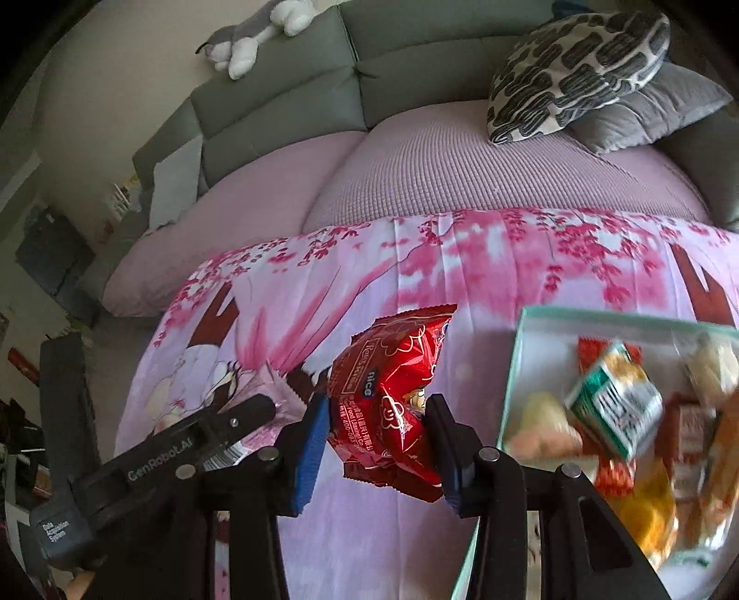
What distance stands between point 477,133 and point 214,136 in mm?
1086

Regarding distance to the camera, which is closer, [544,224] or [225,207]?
[544,224]

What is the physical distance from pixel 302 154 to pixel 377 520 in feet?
2.702

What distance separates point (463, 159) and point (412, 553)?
0.467 m

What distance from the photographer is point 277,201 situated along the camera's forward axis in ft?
1.813

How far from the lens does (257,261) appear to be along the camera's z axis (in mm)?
392

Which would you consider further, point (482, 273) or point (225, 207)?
point (225, 207)

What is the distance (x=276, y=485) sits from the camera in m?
0.065

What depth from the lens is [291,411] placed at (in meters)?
0.189

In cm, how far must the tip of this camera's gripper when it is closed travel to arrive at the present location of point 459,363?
10.3

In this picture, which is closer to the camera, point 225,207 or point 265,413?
point 265,413

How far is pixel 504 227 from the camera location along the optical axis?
265 millimetres

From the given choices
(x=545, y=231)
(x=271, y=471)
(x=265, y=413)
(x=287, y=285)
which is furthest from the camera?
(x=287, y=285)

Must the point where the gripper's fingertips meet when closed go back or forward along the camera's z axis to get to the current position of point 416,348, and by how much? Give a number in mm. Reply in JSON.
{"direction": "back", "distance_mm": 24}

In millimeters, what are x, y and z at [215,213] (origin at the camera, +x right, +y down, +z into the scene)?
(-452, -317, 667)

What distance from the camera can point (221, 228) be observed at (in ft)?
1.931

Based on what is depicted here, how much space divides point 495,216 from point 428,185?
124mm

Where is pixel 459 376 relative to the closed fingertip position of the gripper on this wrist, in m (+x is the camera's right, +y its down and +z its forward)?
(0.062, 0.002, 0.075)

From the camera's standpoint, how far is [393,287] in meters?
0.274

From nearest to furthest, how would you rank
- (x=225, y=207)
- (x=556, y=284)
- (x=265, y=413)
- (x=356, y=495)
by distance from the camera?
1. (x=265, y=413)
2. (x=356, y=495)
3. (x=556, y=284)
4. (x=225, y=207)

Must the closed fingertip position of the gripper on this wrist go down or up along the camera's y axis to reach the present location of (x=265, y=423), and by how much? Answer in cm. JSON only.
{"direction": "down", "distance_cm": 2.3}

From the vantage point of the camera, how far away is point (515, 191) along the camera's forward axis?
29.7 centimetres

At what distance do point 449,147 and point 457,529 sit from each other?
19.39 inches

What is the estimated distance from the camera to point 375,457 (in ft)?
0.330

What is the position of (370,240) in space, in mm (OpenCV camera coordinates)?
(-5, -100, 324)

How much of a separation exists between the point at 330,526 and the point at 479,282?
23.8cm

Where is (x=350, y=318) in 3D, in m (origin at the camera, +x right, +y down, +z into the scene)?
(-0.023, -0.007, 0.273)
